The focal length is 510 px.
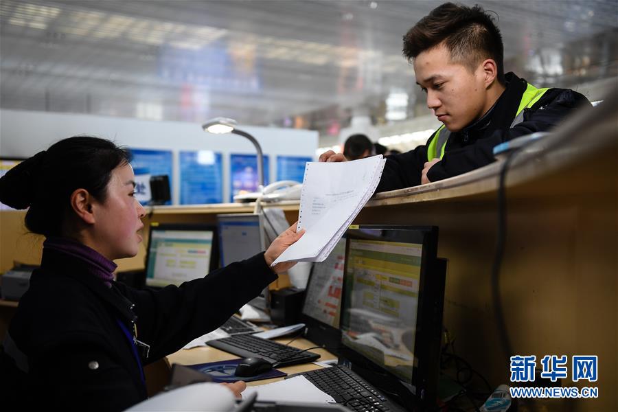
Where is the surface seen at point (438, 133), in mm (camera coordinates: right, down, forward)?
(395, -221, 1545)

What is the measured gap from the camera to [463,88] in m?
1.24

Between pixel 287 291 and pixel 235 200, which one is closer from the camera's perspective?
pixel 287 291

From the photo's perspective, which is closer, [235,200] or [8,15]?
[235,200]

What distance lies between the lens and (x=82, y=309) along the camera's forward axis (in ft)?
3.13

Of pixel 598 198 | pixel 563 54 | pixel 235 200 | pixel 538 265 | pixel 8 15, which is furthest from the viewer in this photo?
pixel 563 54

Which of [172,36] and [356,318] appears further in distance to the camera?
[172,36]

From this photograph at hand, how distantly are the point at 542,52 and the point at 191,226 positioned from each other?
23.4 ft

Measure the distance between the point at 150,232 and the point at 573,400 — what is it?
91.8 inches

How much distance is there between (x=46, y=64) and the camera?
8219 millimetres

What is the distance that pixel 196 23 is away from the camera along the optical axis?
6.38m

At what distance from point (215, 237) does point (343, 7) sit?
14.3 feet

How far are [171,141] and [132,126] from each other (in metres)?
0.48

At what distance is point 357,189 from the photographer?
3.82 ft

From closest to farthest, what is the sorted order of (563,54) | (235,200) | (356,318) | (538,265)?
(538,265)
(356,318)
(235,200)
(563,54)

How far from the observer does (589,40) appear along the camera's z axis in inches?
283

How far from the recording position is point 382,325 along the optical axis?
50.1 inches

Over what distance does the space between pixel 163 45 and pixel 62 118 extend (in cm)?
218

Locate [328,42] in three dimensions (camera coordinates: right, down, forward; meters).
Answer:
(0.28, -2.34, 7.27)

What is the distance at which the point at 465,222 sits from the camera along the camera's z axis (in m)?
1.39

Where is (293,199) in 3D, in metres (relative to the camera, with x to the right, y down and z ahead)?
(-0.07, -0.03, 2.15)

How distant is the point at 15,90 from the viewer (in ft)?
33.0

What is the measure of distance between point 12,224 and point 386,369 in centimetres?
311
